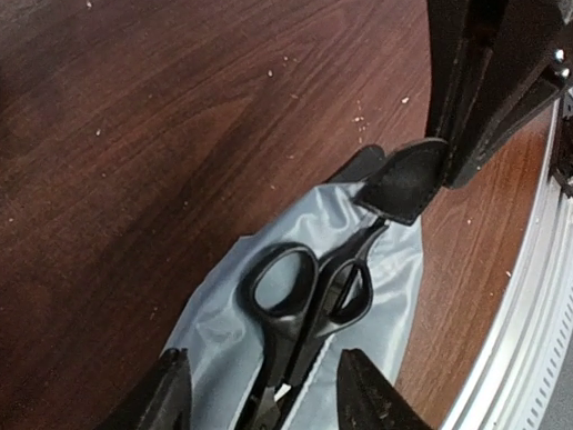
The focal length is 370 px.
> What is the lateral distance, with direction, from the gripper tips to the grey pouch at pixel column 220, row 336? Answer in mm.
Left 15 mm.
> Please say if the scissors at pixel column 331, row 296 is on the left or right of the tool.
Right.
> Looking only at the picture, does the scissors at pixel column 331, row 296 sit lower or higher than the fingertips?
Higher.
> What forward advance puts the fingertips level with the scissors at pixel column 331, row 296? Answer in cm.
About 3.9 cm.
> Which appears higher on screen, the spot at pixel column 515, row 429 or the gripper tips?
The gripper tips.
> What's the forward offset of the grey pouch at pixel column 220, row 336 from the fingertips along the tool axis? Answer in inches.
About 0.9 in.
